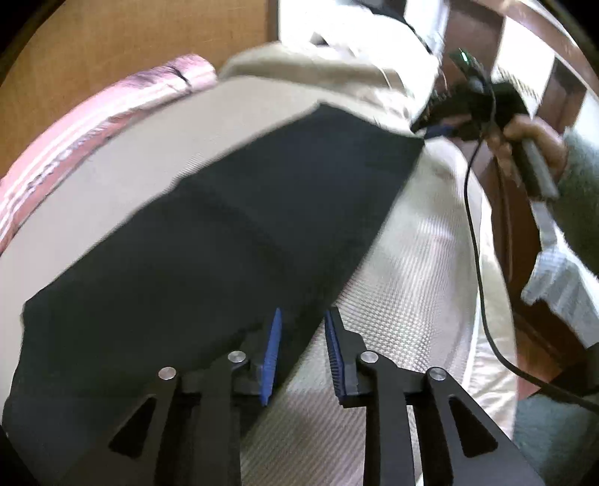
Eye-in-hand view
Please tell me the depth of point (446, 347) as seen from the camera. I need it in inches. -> 5.1
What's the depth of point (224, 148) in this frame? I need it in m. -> 0.249
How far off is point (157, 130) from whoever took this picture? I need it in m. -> 0.291
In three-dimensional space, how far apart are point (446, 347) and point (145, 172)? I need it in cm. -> 35.1
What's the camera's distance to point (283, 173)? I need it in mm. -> 214
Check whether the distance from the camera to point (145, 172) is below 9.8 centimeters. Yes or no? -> no
